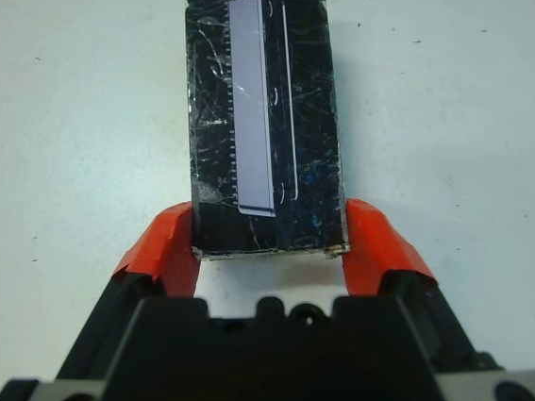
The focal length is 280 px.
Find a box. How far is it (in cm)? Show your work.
Position in the image: (267, 194)
Endpoints: (190, 128), (336, 123)
Size in the image = √((336 − 190)² + (128 − 123)²) = 146 px
True size ≈ 5.1 cm
Depth = focal length × true size ÷ size in the image = 280 × 5.1 ÷ 146 = 9.8 cm
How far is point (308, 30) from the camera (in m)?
0.099
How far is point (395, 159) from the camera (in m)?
0.129
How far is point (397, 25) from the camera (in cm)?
14.4
